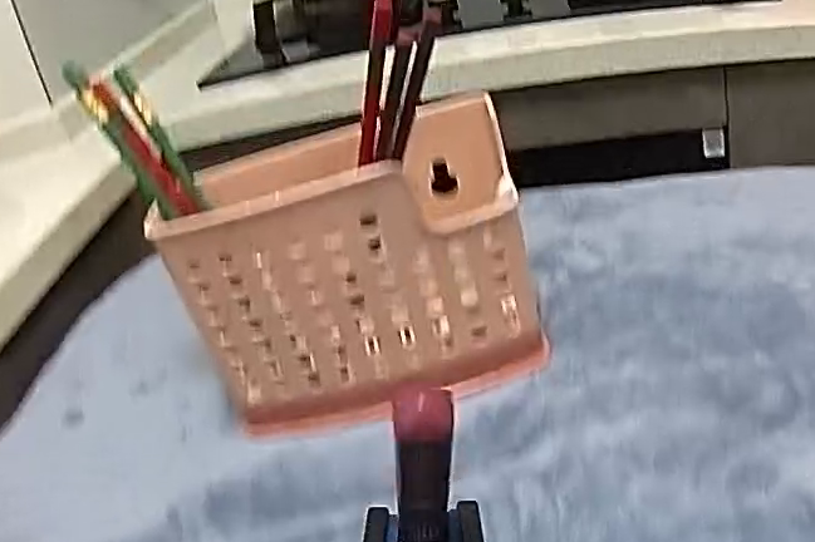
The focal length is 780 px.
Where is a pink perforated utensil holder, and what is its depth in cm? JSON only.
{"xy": [333, 282], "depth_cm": 39.6}
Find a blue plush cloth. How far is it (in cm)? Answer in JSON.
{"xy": [800, 469], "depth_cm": 32.9}
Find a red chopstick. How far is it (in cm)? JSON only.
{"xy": [368, 123], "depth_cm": 35.0}
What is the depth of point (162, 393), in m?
0.51
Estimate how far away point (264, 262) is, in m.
0.39
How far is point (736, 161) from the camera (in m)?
0.86
